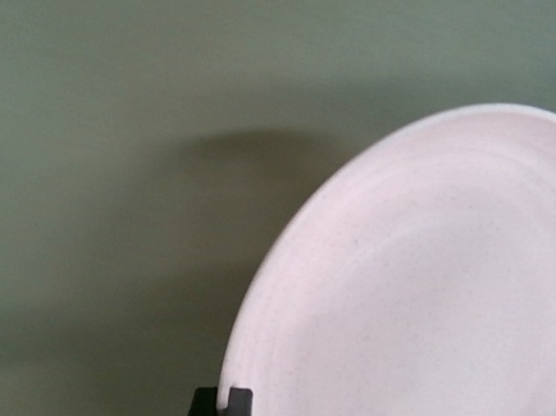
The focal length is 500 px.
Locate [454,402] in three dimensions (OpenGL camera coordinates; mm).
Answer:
(73, -81, -204)

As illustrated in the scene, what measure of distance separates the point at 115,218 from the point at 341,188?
131 mm

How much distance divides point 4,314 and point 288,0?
0.689 feet

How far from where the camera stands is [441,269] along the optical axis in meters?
0.194

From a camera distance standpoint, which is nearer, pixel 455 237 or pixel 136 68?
pixel 455 237

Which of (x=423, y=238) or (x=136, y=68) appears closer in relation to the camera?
(x=423, y=238)

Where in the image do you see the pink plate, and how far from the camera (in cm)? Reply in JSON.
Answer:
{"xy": [466, 336], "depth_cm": 20.2}

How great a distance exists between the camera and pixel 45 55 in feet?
0.736

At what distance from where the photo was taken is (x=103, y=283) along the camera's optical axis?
251 millimetres

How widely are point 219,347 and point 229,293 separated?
0.033m

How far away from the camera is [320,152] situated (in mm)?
266

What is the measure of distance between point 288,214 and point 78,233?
0.109m

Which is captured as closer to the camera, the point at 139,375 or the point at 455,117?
the point at 455,117

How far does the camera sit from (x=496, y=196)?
7.50 inches

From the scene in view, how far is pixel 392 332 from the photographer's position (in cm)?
19.2

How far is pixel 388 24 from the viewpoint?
0.261 metres

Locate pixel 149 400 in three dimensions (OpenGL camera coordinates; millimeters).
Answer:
(-73, -109, -271)

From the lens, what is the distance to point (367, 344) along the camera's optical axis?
18.9 centimetres
